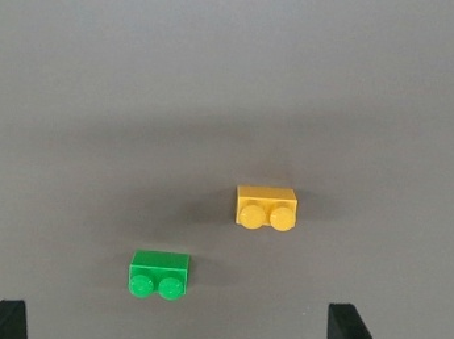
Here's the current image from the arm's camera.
If the camera pans steadily, which direction, left or right, keeps the green brick at (157, 272) in view the longest?
A: right
B: left
B: left
Suppose the gripper picks items starting from the bottom of the frame and working up. Which of the yellow block at (262, 206) or the green brick at (157, 272) does it pick first?
A: the green brick
B: the yellow block
A: the green brick
In top-left-origin pixel coordinates, is the y of the yellow block at (262, 206) minus the y of the green brick at (157, 272) positive or negative?
A: positive
B: negative
B: negative
Which way should the camera pan to bring the green brick at (157, 272) to the middle of the frame: left or right?
A: left
B: right
A: left
